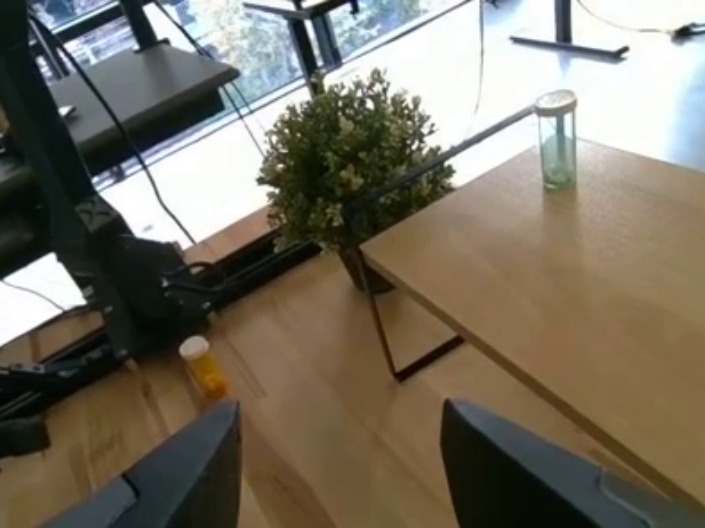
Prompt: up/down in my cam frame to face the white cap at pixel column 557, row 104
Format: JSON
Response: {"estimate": "up"}

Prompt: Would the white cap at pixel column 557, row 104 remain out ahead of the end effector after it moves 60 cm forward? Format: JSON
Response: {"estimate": false}

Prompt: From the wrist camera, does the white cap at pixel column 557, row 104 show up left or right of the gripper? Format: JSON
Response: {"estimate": "right"}

